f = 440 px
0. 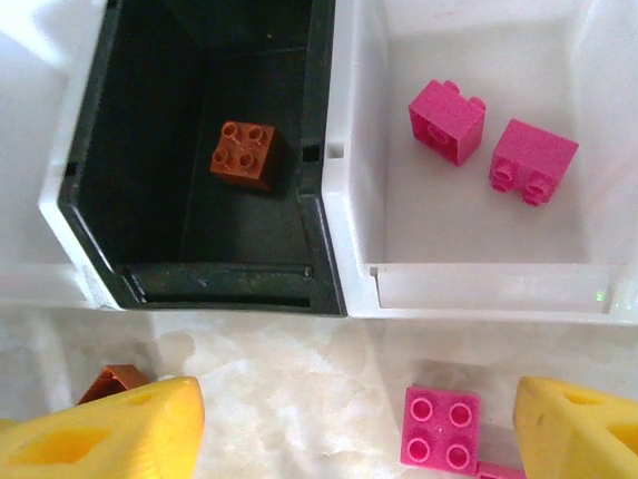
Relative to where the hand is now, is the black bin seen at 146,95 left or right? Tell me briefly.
To line up with the black bin seen at 146,95, the gripper must shift left.

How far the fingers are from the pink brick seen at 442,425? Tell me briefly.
Straight-line range from the fingertips to the pink brick seen at 442,425: 10.6 centimeters.

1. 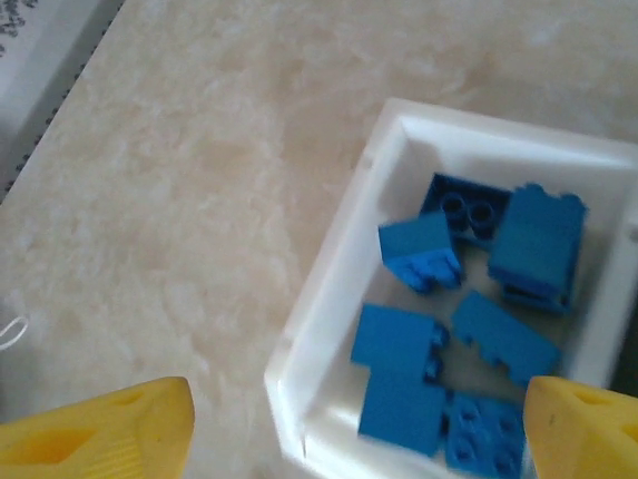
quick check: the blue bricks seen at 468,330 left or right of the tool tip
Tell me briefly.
Compared with the jaws, the blue bricks seen at 468,330 is off to the right.

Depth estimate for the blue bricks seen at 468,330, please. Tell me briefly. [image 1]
In camera coordinates, the blue bricks seen at 468,330 has a depth of 20.8 centimeters.

